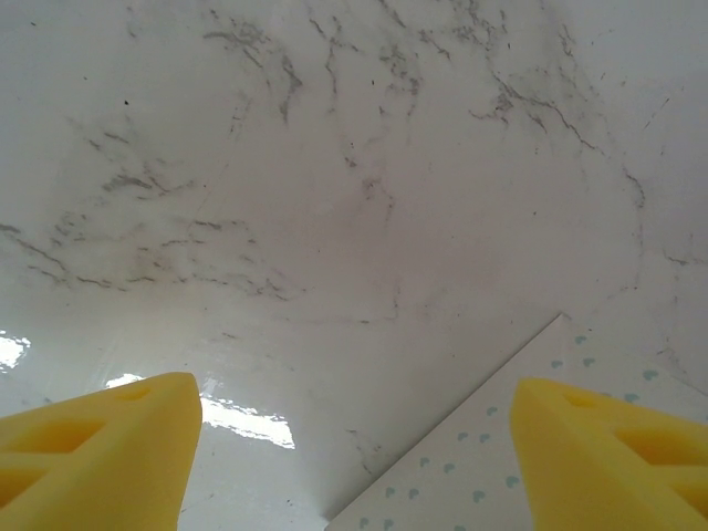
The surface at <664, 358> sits 18.2 centimeters from the camera.
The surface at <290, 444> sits 13.4 centimeters from the camera.
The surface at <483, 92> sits 12.3 centimeters from the camera.
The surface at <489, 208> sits 13.4 centimeters from the camera.
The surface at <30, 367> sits 10.4 centimeters from the camera.
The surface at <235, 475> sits 13.0 centimeters from the camera.
